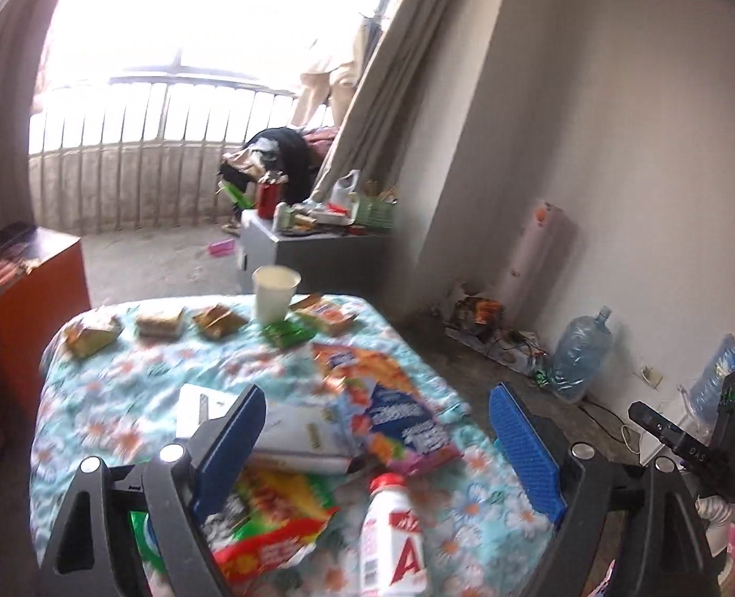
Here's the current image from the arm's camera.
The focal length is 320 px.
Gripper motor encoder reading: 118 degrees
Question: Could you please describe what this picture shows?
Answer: A robot gripper faces a table covered with a floral cloth and scattered with snack packets, in a room with a railing and bright windows at the back.

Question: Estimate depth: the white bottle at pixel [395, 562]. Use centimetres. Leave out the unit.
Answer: 19.8

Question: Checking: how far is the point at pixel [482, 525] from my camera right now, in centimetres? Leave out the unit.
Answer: 28.0

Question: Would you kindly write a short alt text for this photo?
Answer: Snacks, a cup and a bottle on a flower-patterned tablecloth, seen between two blue-padded gripper fingers.

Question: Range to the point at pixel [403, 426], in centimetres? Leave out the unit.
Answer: 35.5

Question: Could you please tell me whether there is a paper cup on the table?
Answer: Yes, there is.

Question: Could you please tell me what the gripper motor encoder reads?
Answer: The gripper motor encoder reads 118 degrees.

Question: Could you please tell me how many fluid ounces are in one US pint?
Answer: 16 US fluid ounces.

